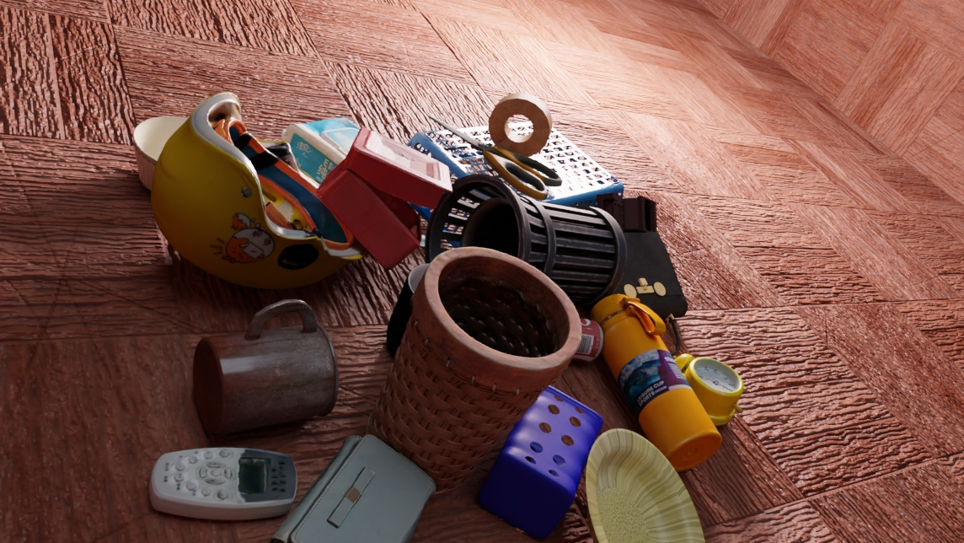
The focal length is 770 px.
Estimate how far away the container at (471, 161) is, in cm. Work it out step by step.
Endpoints: (412, 135), (624, 187)
True size ≈ 34.4 cm
Size in the image = √((624 − 412)² + (187 − 135)²) = 218 px
Depth = focal length × true size ÷ size in the image = 770 × 34.4 ÷ 218 = 121.5 cm
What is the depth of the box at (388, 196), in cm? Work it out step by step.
Endpoints: (430, 156), (363, 248)
True size ≈ 13.5 cm
Size in the image = √((430 − 363)² + (248 − 156)²) = 114 px
Depth = focal length × true size ÷ size in the image = 770 × 13.5 ÷ 114 = 91.2 cm
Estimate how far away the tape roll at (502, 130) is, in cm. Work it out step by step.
Endpoints: (488, 124), (552, 124)
True size ≈ 9.6 cm
Size in the image = 552 − 488 = 64 px
Depth = focal length × true size ÷ size in the image = 770 × 9.6 ÷ 64 = 115.5 cm
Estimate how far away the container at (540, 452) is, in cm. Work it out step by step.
Endpoints: (578, 400), (509, 524)
True size ≈ 14.1 cm
Size in the image = √((578 − 509)² + (524 − 400)²) = 142 px
Depth = focal length × true size ÷ size in the image = 770 × 14.1 ÷ 142 = 76.5 cm
